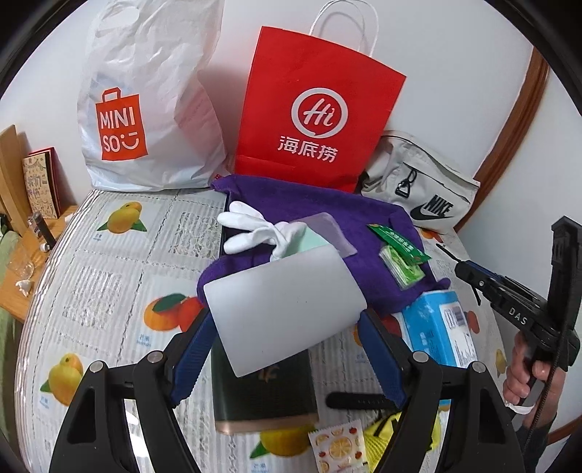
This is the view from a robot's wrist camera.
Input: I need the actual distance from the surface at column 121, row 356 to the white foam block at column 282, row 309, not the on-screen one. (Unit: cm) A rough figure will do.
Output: Approximately 19 centimetres
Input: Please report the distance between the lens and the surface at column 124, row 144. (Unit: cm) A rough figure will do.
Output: Approximately 21 centimetres
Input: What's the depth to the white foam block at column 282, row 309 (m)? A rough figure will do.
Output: Approximately 0.11 metres
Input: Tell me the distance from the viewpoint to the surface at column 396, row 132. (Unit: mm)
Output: Approximately 344 millimetres
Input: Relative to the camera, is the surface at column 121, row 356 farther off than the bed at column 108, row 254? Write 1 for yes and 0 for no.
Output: 0
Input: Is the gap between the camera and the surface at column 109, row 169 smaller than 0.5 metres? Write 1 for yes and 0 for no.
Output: 1
